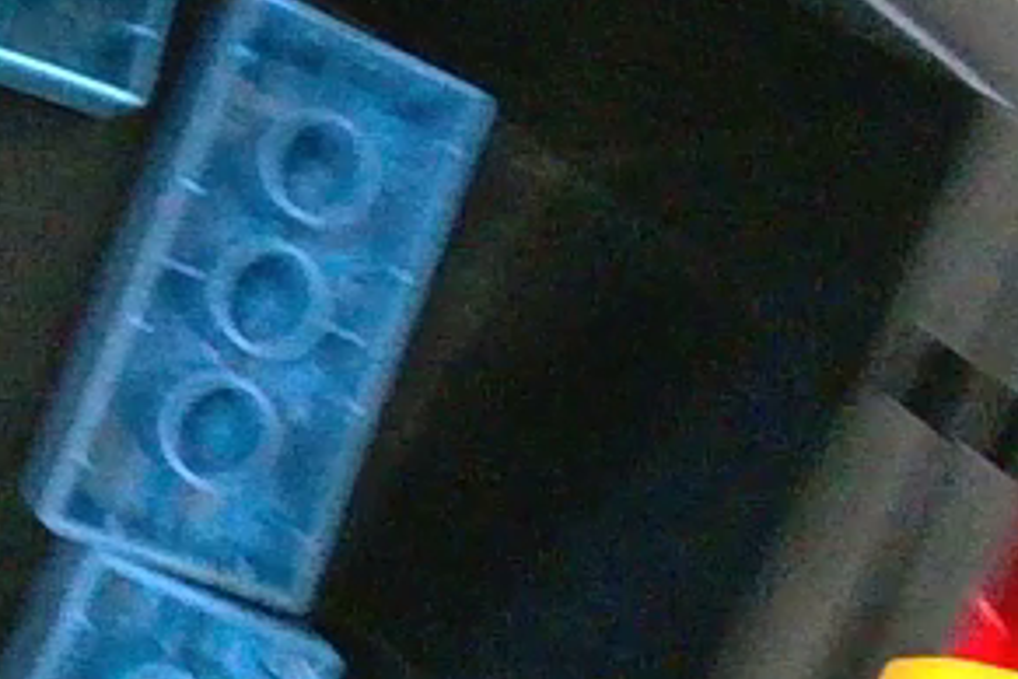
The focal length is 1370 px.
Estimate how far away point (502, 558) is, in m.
0.154
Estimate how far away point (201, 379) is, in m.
0.155
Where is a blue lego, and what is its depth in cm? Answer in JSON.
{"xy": [292, 218], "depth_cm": 16.0}
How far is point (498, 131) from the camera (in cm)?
18.7
